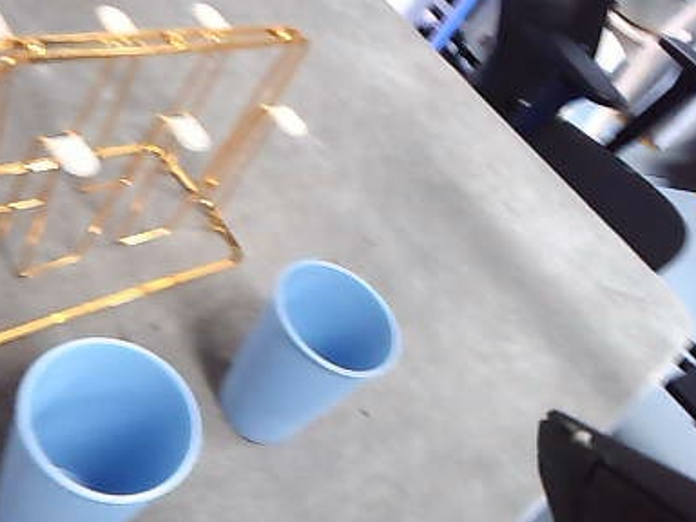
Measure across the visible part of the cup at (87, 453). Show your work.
Actual size ≈ 8.0 cm
Edge pixels: (27, 370), (133, 517)
Size in the image = √((133 - 27)² + (517 - 370)²) = 181 px
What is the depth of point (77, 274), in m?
0.551
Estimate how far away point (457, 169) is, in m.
0.876
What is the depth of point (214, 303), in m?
0.594
